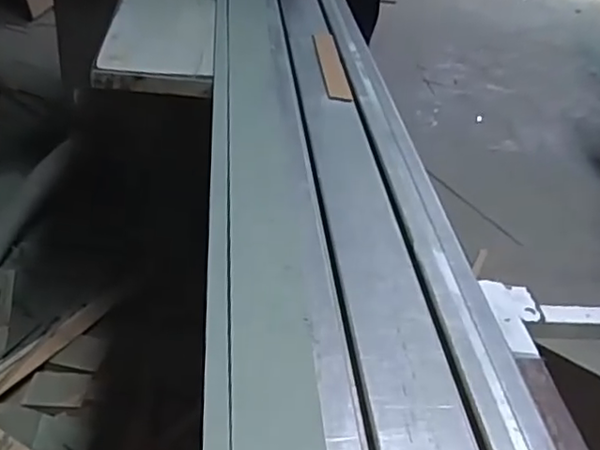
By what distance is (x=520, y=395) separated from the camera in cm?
73.8

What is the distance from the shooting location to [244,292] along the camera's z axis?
2.707 ft

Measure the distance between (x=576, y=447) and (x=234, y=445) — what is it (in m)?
0.384

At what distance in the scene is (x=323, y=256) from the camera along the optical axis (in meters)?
0.902

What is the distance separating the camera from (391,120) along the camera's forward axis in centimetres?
129.9

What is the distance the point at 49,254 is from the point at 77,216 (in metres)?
0.159

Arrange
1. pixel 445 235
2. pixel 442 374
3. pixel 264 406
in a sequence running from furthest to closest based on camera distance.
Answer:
pixel 445 235 > pixel 442 374 > pixel 264 406

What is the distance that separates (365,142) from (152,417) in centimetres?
90.9

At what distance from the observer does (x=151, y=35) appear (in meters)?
1.441

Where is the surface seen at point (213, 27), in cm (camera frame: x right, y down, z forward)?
(-21.4, -48.1, 156.4)

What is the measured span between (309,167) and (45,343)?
3.495 feet

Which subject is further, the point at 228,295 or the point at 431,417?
the point at 228,295

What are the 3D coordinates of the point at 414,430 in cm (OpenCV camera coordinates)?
(12.8, 23.0, 67.8)

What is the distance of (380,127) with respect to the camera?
4.169 ft

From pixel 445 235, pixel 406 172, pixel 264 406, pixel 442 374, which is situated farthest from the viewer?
pixel 406 172

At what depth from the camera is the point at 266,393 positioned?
0.689 metres

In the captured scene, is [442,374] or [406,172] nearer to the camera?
[442,374]

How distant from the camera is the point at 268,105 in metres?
1.271

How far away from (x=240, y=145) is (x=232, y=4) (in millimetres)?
749

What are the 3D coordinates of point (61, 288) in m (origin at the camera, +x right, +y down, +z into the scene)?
(-0.818, 0.221, 2.093)

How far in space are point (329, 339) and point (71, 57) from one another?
65.00 inches

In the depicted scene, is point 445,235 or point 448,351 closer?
point 448,351

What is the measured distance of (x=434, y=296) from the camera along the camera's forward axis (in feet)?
2.846
